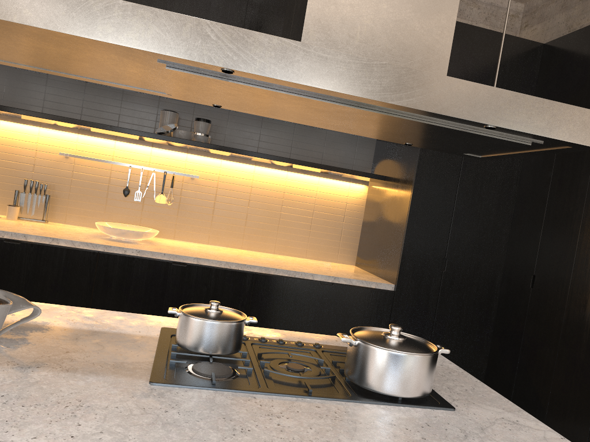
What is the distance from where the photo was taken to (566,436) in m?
3.22

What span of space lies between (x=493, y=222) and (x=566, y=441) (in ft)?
9.66

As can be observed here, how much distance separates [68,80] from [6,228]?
147 centimetres

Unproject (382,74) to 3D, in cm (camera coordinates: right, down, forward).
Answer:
(20, -34, 117)

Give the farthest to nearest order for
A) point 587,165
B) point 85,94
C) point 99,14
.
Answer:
point 85,94 > point 587,165 > point 99,14

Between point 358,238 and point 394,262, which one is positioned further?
point 358,238

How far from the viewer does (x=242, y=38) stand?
3.62 feet

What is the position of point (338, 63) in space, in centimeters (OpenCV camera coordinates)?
(10, -35, 115)

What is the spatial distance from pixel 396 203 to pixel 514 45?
1532mm

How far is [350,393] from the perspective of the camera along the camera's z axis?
1373 mm

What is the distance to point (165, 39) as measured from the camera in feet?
3.52

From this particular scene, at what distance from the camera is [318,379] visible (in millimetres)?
1462

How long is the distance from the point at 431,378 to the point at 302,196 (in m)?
3.44

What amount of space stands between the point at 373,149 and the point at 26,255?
10.1ft

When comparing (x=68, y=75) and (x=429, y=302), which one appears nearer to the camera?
(x=68, y=75)

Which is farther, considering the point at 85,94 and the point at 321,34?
the point at 85,94

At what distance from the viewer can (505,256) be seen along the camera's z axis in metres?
4.10

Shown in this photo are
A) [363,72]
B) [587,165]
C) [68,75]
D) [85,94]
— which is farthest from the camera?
[85,94]

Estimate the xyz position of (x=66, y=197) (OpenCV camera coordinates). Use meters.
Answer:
(-1.95, -0.20, 4.37)

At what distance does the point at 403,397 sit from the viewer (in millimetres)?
1424

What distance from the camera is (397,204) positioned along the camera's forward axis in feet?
13.6

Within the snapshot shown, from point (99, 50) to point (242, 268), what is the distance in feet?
8.77

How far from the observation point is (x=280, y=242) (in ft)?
15.6
